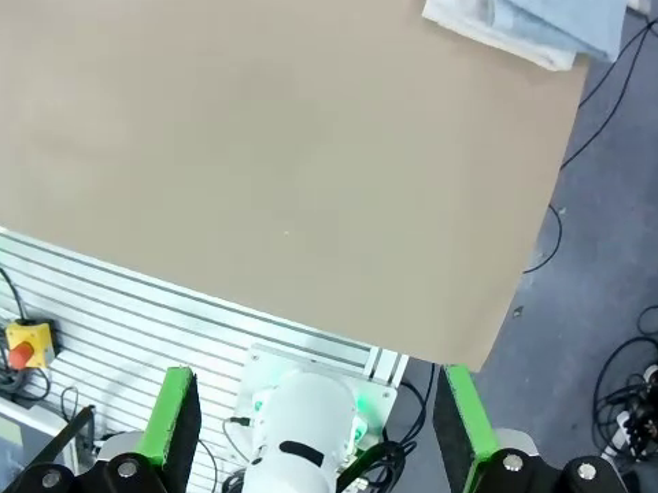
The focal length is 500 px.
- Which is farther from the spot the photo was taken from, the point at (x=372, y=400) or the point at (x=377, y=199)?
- The point at (x=372, y=400)
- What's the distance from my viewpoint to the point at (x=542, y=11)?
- 17.0 in
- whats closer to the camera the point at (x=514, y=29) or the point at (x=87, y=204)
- The point at (x=514, y=29)
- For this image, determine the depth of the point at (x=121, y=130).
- 21.6 in
